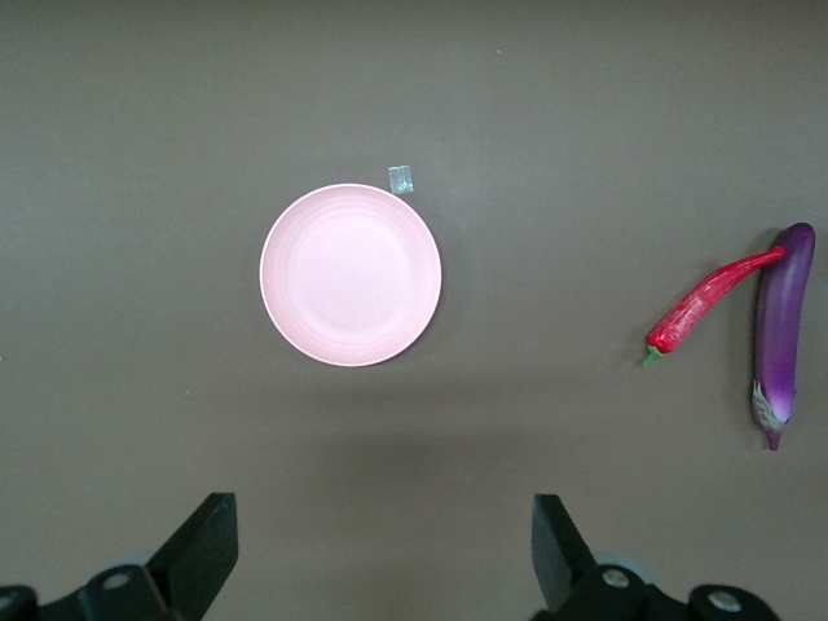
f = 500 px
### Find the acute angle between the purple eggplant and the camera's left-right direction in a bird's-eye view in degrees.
88 degrees

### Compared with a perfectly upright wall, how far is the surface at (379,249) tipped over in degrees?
88 degrees

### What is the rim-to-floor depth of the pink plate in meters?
0.02 m

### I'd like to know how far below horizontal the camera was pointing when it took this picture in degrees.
85 degrees

